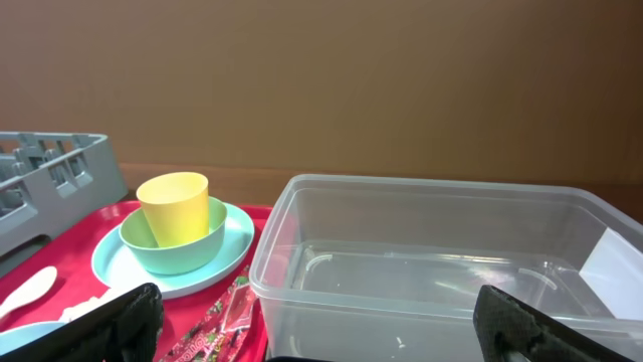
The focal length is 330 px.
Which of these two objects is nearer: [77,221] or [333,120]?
[77,221]

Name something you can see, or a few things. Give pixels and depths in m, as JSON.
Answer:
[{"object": "plain brown wall", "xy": [322, 81], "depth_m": 0.553}]

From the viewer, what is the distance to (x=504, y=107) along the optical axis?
1.766 ft

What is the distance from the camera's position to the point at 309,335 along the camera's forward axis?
0.24 metres

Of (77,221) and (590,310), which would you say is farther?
(77,221)

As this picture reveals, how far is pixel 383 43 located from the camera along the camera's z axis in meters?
0.52

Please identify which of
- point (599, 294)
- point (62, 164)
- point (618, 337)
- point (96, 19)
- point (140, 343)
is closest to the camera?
point (140, 343)

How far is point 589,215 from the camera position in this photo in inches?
12.65

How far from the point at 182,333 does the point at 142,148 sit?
473 millimetres

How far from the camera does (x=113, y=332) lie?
73 millimetres

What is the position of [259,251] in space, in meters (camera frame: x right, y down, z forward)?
(-0.044, 0.054, 0.246)

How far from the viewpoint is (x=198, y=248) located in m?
0.34

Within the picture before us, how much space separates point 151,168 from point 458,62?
23.13 inches

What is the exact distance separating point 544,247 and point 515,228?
44 mm

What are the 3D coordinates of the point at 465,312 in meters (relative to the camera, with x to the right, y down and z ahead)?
(0.089, 0.080, 0.196)

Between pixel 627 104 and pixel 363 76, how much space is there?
16.58 inches

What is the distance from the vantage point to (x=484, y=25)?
491 millimetres

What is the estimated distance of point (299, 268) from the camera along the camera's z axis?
0.37 m
